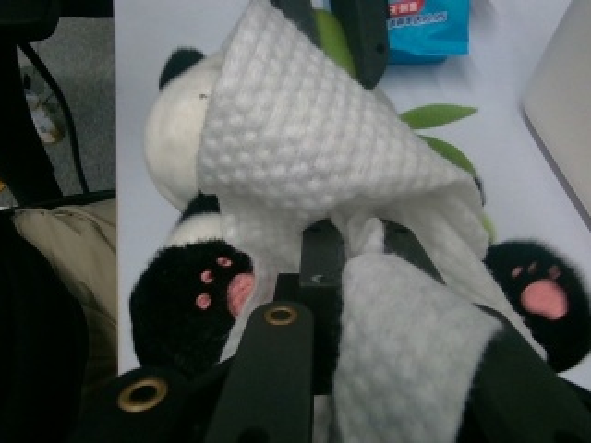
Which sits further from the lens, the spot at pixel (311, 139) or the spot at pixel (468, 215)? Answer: The spot at pixel (468, 215)
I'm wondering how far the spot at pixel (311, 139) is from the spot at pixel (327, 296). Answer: 4 cm
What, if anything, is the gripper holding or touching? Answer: The gripper is holding a white textured cloth.
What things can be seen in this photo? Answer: A black and white panda plush with green leaves, a white textured cloth, a blue packet, a white table and parts of a black gripper are in view.
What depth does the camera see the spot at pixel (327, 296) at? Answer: 8 cm
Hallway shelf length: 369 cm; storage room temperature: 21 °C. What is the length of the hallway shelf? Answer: The hallway shelf is 369 cm long.
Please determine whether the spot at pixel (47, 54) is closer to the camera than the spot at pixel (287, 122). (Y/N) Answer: N
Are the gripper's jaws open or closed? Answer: Closed on white cloth
